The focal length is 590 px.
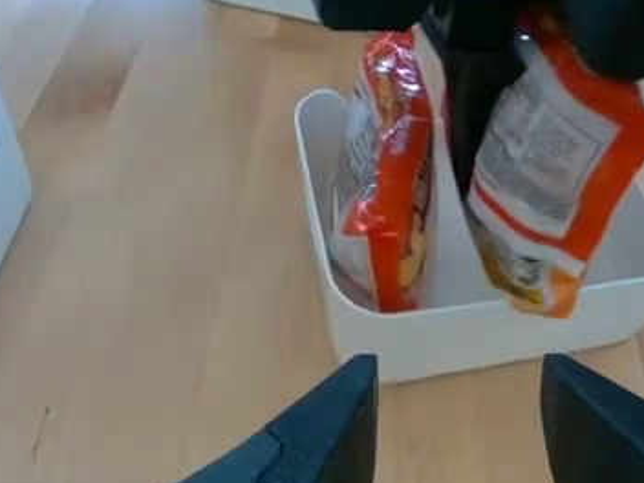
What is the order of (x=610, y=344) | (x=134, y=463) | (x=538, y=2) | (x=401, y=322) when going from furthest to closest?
1. (x=610, y=344)
2. (x=134, y=463)
3. (x=401, y=322)
4. (x=538, y=2)

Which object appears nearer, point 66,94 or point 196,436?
point 196,436

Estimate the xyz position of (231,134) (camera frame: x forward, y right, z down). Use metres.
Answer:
(0.411, -0.059, -0.071)

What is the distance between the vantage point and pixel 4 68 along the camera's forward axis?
17.30 inches

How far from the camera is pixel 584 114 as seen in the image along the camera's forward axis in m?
0.181

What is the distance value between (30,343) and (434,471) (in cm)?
20.9

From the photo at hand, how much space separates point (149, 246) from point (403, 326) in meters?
0.172

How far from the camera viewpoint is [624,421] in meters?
0.071

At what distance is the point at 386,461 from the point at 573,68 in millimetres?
193

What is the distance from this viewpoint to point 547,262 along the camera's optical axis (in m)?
0.218

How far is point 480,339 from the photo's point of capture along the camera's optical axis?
0.272 metres

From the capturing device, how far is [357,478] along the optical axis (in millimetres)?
81

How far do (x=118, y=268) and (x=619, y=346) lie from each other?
0.284 meters

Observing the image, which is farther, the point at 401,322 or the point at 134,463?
the point at 134,463

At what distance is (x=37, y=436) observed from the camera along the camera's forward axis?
0.282 m

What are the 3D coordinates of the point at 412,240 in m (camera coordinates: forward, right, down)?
(0.241, 0.037, 0.000)

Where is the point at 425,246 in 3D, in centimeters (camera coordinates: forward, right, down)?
(25.3, 4.5, 0.2)

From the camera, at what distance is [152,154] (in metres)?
0.397

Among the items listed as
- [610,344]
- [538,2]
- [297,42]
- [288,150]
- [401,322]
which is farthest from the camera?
[297,42]

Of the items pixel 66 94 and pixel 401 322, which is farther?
pixel 66 94

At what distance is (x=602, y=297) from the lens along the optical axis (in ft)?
0.842

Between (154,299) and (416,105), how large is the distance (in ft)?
0.580

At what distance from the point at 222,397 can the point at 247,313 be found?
0.161 ft
